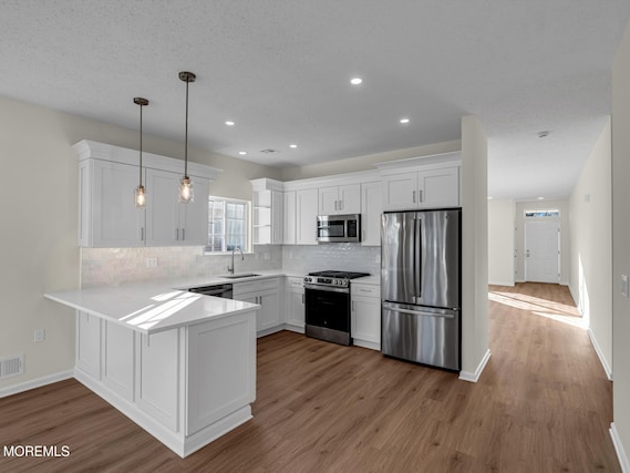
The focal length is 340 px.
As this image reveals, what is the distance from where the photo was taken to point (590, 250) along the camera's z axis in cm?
526

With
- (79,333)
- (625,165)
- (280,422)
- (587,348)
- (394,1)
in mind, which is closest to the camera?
(394,1)

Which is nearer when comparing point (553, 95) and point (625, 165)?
point (625, 165)

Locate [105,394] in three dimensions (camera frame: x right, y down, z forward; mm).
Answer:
(-1922, 1453, 3078)

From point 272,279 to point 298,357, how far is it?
1.36m

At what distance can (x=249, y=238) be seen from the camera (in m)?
5.67

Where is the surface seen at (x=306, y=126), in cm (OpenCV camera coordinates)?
(-11, -129, 396)

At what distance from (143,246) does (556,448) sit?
165 inches

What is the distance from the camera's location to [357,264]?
5.27 metres

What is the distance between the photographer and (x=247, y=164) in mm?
5623

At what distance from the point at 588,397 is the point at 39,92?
5837 mm

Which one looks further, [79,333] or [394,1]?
[79,333]

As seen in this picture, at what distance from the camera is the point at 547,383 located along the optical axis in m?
3.51

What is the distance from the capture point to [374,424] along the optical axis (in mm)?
2708

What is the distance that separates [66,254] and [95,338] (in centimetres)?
97

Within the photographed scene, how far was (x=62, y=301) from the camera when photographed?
120 inches

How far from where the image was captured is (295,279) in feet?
17.3

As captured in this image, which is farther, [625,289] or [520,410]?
[520,410]

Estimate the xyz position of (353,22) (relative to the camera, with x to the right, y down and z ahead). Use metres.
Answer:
(0.24, -1.31, 2.06)

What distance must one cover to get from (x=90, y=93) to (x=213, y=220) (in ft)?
8.00

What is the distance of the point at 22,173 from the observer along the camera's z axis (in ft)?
10.6

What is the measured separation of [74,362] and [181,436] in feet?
6.73

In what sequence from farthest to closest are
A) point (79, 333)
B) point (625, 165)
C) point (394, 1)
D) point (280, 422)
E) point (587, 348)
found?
point (587, 348), point (79, 333), point (280, 422), point (625, 165), point (394, 1)
